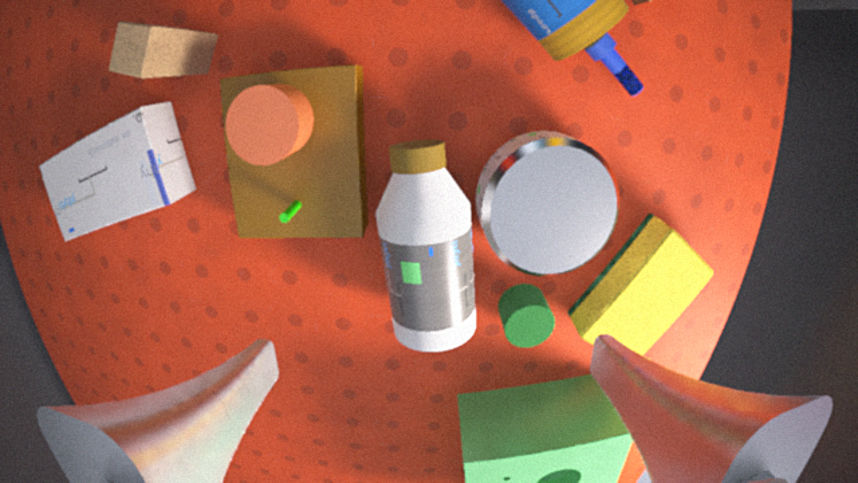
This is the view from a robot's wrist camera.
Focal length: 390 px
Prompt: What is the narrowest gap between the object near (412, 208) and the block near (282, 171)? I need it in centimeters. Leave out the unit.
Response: 0.9

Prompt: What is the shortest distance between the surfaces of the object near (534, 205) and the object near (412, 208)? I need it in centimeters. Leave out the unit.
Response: 0.6

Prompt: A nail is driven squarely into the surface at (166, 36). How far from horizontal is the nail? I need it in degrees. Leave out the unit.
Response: 0

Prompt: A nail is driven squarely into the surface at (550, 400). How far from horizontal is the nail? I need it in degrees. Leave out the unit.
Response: 0

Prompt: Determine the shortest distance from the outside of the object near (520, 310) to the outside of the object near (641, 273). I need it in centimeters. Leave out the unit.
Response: 2.0

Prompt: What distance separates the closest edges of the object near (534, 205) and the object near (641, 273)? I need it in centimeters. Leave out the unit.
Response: 3.3

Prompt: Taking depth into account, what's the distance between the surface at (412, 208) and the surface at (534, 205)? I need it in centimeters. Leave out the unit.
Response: 6.8

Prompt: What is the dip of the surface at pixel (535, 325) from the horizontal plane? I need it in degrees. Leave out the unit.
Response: 0

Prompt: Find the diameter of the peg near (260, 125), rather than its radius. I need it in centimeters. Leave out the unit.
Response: 4.1

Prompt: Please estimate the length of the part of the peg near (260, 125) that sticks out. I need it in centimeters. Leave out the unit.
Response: 2.7

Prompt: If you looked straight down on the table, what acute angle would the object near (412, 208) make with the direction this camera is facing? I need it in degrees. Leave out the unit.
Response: 4

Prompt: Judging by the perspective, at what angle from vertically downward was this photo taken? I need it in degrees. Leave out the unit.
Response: 23

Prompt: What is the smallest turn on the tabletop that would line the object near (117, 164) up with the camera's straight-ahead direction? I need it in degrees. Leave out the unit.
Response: 80

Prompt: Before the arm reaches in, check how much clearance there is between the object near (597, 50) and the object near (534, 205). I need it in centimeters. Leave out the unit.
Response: 4.5

